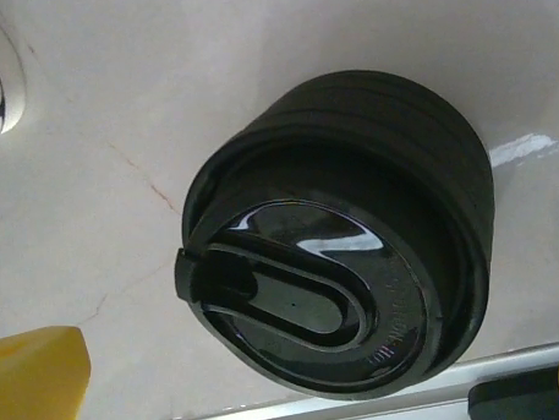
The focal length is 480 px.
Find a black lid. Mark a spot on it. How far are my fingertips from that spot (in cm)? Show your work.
Where the fingertips would meet: at (325, 352), depth ≈ 9.4 cm
Black lid: at (324, 260), depth ≈ 11.9 cm
Forward = object depth - fingertip depth = 11.9 - 9.4 = 2.5 cm
Right of the fingertips ≈ 0.0 cm
Down from the fingertips ≈ -1.4 cm
Distance = sqrt(forward^2 + right^2 + down^2) = sqrt(2.5^2 + 0.0^2 + (-1.4)^2) = 2.9 cm
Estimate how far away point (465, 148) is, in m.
0.139
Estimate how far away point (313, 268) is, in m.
0.119
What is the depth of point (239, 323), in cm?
14.1
